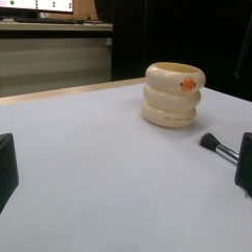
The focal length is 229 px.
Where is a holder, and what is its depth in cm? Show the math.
Pixel: (173, 94)
Edges: (142, 91), (200, 99)
Apparent span = √((200 − 142)² + (99 − 91)²) = 59 px
Physical span ≈ 9.8 cm
Depth = focal length × physical span ÷ apparent span = 229 × 9.8 ÷ 59 = 38.0 cm
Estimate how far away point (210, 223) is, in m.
0.223
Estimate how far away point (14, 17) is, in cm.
166.6
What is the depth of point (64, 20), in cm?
176.1
